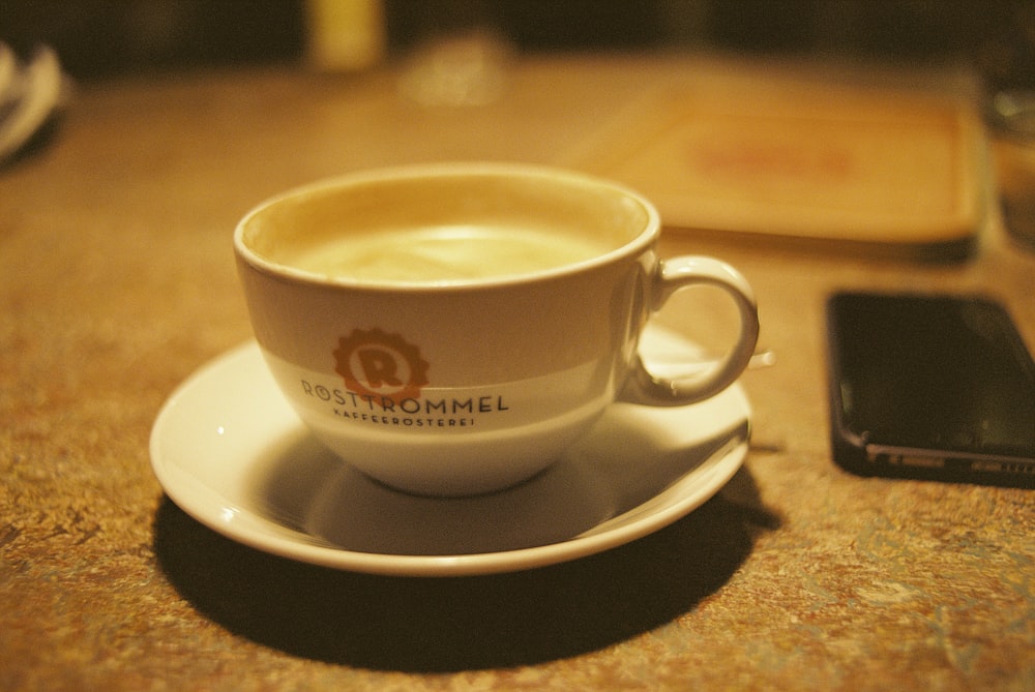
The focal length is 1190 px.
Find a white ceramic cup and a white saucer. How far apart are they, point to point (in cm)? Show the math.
White ceramic cup: pixel (466, 329), depth ≈ 25.8 cm
White saucer: pixel (433, 536), depth ≈ 27.7 cm
Gap in the image plane ≈ 4.9 cm
Depth gap = 27.7 - 25.8 = 1.9 cm
Distance = √(gap in the image plane² + depth gap²) = √(4.9² + 1.9²) = 5.3 cm
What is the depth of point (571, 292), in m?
0.264
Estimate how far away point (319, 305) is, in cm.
26.1
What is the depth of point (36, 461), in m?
0.324
